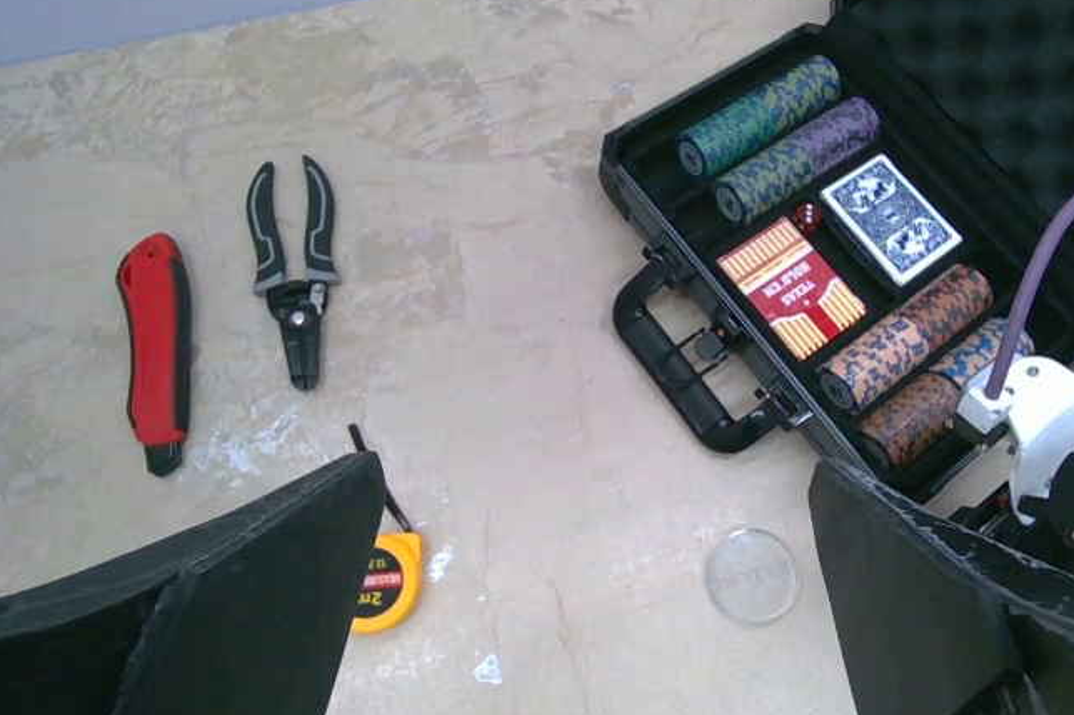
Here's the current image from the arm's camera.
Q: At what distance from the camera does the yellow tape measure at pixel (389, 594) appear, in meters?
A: 0.420 meters
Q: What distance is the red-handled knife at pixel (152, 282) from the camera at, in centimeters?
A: 46.8 centimeters
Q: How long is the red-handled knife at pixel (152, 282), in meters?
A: 0.158 meters
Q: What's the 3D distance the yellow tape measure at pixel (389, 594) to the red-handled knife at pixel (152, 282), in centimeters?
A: 25.9 centimeters
